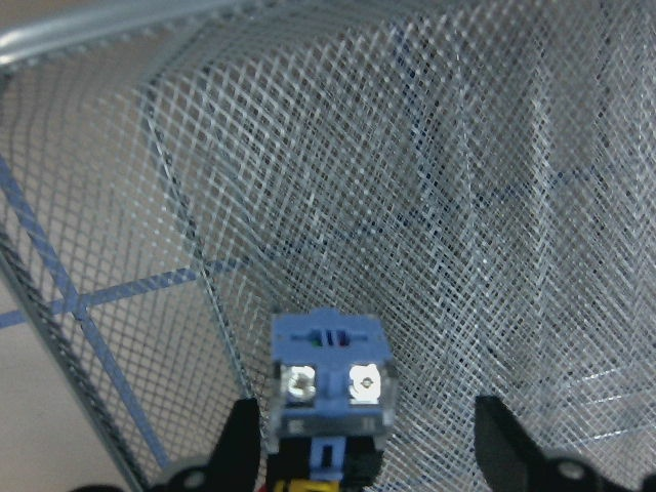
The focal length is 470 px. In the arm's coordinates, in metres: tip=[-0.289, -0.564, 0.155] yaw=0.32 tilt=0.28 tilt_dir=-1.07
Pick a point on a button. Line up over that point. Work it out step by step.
Button: pixel (328, 391)
Spot straight below the gripper: (366, 420)
Error right in the picture ≈ -0.013 m
Error up in the picture ≈ 0.027 m
Picture right, in the arm's axes = (cos(yaw), sin(yaw)) = (cos(0.32), sin(0.32)) = (0.949, 0.315)
Picture up, in the arm's axes = (-sin(yaw), cos(yaw)) = (-0.315, 0.949)
Move = error right × picture right + error up × picture up = -0.013 × (0.949, 0.315) + 0.027 × (-0.315, 0.949) = (-0.021, 0.022) m
Goal = tip + move = (-0.289, -0.564) + (-0.021, 0.022) = (-0.310, -0.542) m
Length of the move = √((-0.021)² + 0.022²) = 0.030 m
Lined up already (within 0.02 m)? 0.030 ≥ 0.02, so no
